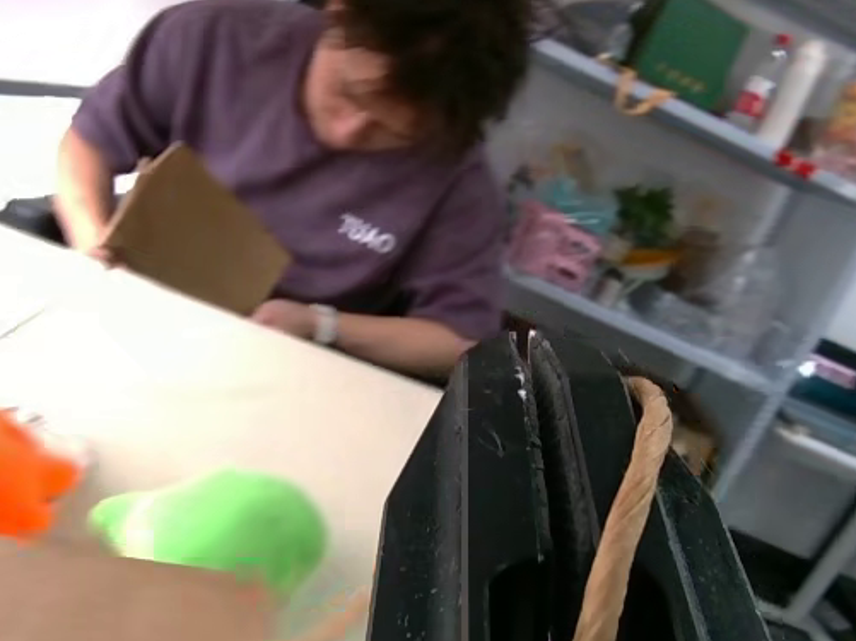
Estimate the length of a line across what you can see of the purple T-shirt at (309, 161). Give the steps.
Physical size ≈ 58.7 cm
Endpoints: (141, 35), (497, 303)
Apparent size = √((497 - 141)² + (303 - 35)²) = 446 px
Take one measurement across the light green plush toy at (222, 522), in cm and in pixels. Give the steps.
Physical size ≈ 10.0 cm
Endpoints: (122, 495), (323, 550)
Apparent size = √((323 - 122)² + (550 - 495)²) = 208 px
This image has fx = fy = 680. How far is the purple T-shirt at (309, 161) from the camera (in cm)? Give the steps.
Depth = focal length × physical size / apparent size = 680 × 58.7 / 446 = 89.5 cm
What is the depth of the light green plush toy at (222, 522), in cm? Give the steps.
Depth = focal length × physical size / apparent size = 680 × 10.0 / 208 = 32.7 cm
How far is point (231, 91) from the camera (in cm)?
85.1
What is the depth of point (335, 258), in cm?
91.3
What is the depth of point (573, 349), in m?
0.081
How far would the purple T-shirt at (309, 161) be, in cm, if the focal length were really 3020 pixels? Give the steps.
Depth = focal length × physical size / apparent size = 3020 × 58.7 / 446 = 397.5 cm
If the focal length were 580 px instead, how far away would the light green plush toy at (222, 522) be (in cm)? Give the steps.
Depth = focal length × physical size / apparent size = 580 × 10.0 / 208 = 27.9 cm
